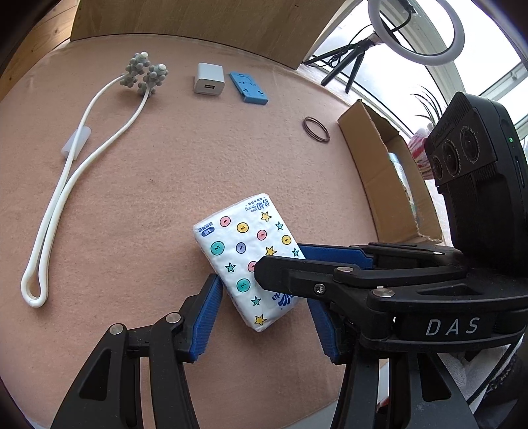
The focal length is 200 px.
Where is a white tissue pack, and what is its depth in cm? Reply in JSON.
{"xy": [241, 238], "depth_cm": 11.3}
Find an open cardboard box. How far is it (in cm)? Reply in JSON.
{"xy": [373, 158], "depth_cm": 25.5}
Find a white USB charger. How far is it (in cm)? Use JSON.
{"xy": [209, 79], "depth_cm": 18.1}
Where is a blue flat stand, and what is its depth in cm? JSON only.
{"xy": [248, 87], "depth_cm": 23.0}
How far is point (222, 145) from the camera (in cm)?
18.1
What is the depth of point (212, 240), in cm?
10.8
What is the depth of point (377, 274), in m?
0.070
